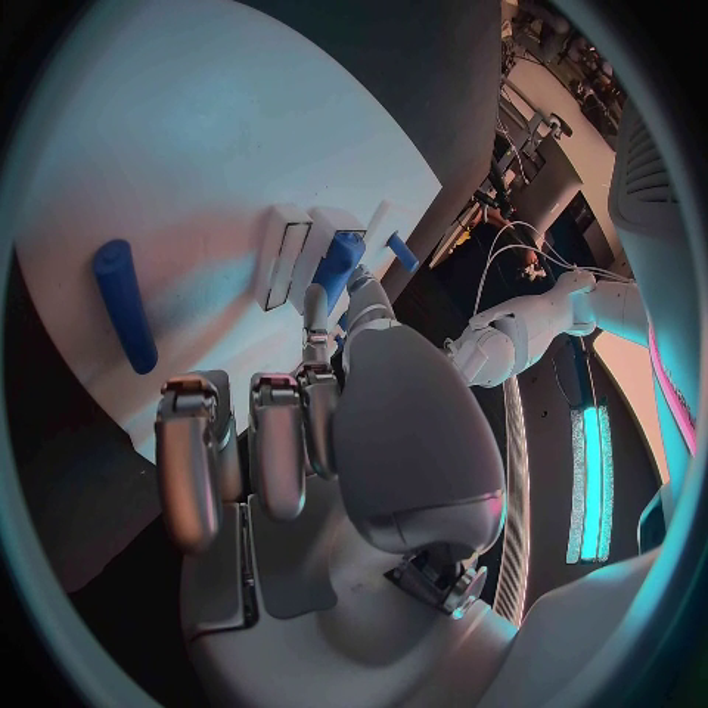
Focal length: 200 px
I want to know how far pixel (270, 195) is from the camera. around 78 millimeters
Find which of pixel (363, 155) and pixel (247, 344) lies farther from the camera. pixel (247, 344)
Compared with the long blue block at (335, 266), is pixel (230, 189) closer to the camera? yes
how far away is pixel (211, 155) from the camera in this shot around 46 millimeters
